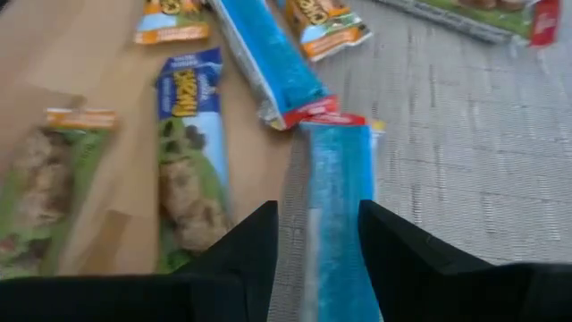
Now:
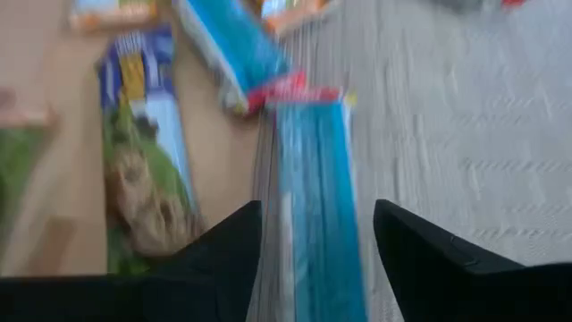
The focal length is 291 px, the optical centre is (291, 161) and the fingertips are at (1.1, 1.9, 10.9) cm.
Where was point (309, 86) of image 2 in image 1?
[341, 111]
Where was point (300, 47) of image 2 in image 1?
[334, 73]
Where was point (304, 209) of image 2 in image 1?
[330, 224]
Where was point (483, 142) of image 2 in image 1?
[500, 176]
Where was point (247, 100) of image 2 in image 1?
[283, 120]
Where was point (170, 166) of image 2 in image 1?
[213, 176]
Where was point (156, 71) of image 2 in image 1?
[206, 90]
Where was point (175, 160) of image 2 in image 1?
[218, 170]
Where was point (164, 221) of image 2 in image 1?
[206, 222]
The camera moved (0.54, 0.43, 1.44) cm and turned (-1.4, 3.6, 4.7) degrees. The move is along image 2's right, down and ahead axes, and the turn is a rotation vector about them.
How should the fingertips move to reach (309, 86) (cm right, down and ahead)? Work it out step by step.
Match in image 1: (341, 111)
Lens distortion: small
Corrected for the turn = (341, 111) rotated by (1.4, -3.6, -4.7) degrees = (318, 101)
Shift in y = 101 - 86 = 15 px
Pixels from centre = 101 - 161 = -60 px
Depth = (focal length × move down - pixels from centre × move ahead) / shift = (291 × 0.43 - (-60) × 1.44) / 15 = (125.13 - (-86.4)) / 15 = 211.53 / 15 = 14.1 cm
Right of the camera = (x - centre x) × depth / focal length = (309 - 291) × 14.1 / 291 = 0.9 cm
Down from the camera = (y - centre y) × depth / focal length = (86 - 161) × 14.1 / 291 = -3.6 cm
From the fingertips = (right, down, depth) - fingertips = (0.9, -3.6, 14.1) - (1.1, 1.9, 10.9) = (-0.2, -5.5, 3.2) cm
Between the fingers? no
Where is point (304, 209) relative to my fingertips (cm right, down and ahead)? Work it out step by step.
Match in image 1: (330, 224)
Lens distortion: small
Corrected for the turn = (330, 224) rotated by (1.4, -3.6, -4.7) degrees = (316, 214)
Shift in x = 316 - 304 = 12 px
Pixels from centre = 316 - 291 = 25 px
Depth = (focal length × move right - pixels from centre × move ahead) / shift = (291 × 0.54 - 25 × 1.44) / 12 = (157.14 - 36) / 12 = 121.14 / 12 = 10.1 cm
Right of the camera = (x - centre x) × depth / focal length = (304 - 291) × 10.1 / 291 = 0.5 cm
Down from the camera = (y - centre y) × depth / focal length = (209 - 161) × 10.1 / 291 = 1.7 cm
From the fingertips = (right, down, depth) - fingertips = (0.5, 1.7, 10.1) - (1.1, 1.9, 10.9) = (-0.6, -0.2, -0.8) cm
Between the fingers? yes
